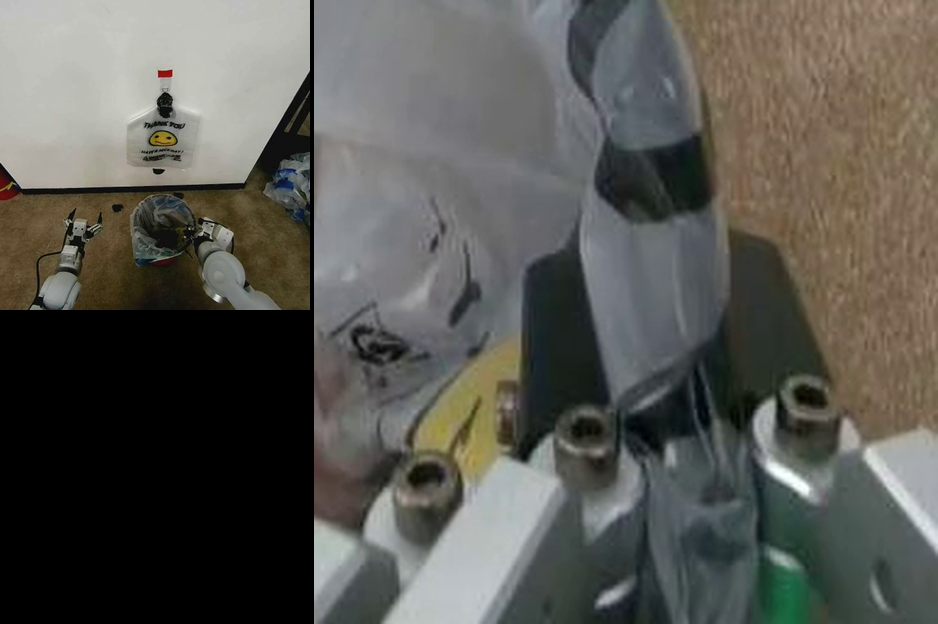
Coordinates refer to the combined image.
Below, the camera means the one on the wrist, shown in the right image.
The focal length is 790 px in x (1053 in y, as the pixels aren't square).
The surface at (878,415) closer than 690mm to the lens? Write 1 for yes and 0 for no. 1
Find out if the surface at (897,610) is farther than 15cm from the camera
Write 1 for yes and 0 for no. 0
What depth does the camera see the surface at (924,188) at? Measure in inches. ~12.8in
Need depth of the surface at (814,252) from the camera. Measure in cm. ~33.6cm
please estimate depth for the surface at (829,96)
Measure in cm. ~34.2cm
